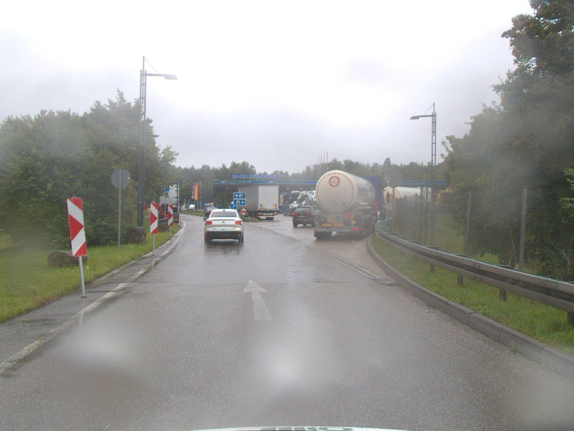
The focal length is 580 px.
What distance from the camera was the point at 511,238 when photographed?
30303mm

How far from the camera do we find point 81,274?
12.5m

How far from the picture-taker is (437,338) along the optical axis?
7.17 m

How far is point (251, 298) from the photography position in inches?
404

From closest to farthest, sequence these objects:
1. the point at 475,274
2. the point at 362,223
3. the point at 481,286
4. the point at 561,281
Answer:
the point at 561,281 < the point at 475,274 < the point at 481,286 < the point at 362,223

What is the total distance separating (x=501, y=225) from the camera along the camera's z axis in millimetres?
27878

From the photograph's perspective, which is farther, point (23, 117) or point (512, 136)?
point (23, 117)

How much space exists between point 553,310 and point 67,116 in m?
21.1

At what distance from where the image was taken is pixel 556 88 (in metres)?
16.2

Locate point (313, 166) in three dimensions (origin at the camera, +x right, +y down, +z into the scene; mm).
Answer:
(1277, -2264, 28350)

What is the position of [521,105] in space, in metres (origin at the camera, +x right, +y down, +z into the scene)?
(6.52, -2.91, 16.23)

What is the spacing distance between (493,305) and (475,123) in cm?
2169

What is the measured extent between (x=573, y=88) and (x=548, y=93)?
1406 mm

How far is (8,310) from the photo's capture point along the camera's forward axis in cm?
829

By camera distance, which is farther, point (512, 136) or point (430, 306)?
point (512, 136)

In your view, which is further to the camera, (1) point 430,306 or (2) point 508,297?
(1) point 430,306

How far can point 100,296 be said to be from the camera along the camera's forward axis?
33.8 feet

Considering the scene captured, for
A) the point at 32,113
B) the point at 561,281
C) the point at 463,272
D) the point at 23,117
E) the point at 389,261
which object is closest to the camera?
the point at 561,281

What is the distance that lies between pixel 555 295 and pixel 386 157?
70.0 ft

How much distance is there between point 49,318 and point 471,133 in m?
24.0

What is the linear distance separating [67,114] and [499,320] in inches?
826

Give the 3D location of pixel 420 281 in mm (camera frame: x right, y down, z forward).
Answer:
(2666, 1258, 11634)

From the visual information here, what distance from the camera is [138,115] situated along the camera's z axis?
49169 millimetres
